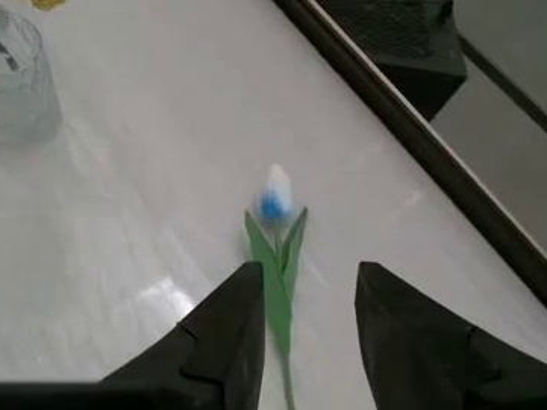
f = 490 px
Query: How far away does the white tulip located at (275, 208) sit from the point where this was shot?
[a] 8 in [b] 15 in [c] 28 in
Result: [b] 15 in
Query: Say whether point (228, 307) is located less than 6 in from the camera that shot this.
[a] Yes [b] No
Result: [a] Yes
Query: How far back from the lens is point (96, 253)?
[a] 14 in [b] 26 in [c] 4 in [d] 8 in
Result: [a] 14 in
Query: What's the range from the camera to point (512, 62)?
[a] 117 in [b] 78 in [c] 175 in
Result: [b] 78 in
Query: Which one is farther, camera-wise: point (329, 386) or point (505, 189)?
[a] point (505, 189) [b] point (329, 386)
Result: [a] point (505, 189)
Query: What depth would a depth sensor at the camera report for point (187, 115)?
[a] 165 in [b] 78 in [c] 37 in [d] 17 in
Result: [d] 17 in
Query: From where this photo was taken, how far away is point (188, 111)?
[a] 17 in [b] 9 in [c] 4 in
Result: [a] 17 in
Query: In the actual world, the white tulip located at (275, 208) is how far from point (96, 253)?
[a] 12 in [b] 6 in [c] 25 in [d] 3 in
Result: [b] 6 in
